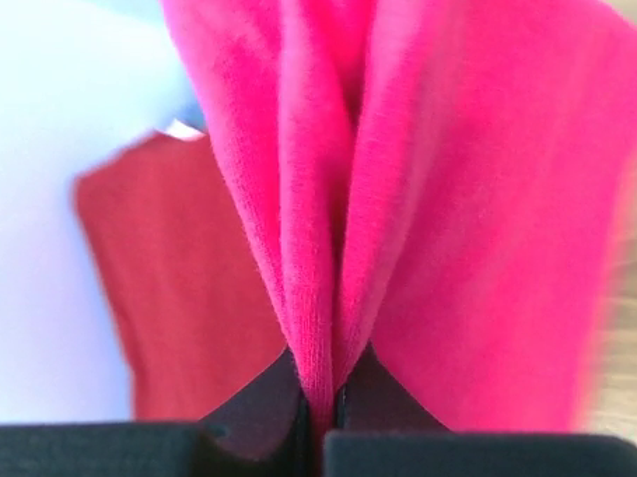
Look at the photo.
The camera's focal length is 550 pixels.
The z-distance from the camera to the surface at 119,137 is 383 mm.
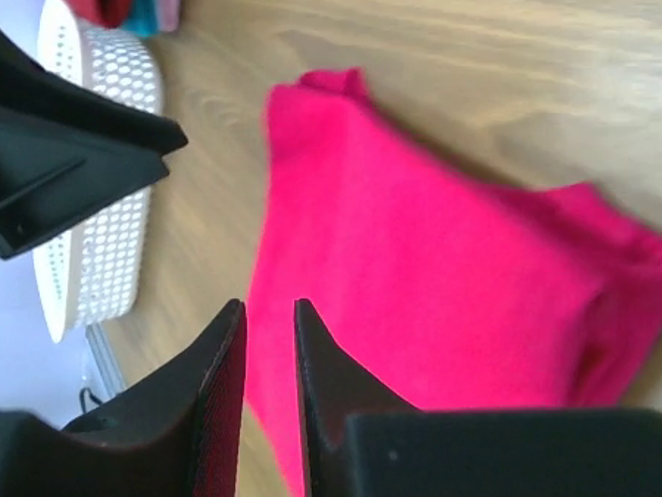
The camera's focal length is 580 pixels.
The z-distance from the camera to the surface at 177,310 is 546 mm.
